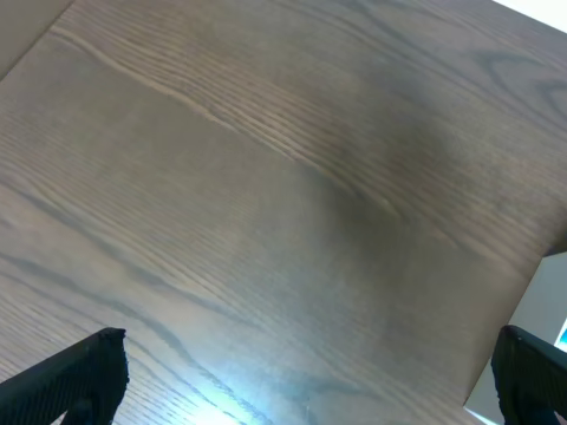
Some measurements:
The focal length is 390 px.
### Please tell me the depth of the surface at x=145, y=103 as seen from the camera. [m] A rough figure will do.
0.48m or so.

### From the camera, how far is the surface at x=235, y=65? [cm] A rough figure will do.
Roughly 49cm from the viewpoint.

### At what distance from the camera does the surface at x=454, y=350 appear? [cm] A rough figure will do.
40cm from the camera.

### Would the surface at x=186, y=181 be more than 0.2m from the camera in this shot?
Yes.

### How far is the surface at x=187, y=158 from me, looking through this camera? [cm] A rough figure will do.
46cm from the camera.

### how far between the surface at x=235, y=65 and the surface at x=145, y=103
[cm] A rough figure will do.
Somewhere around 12cm.

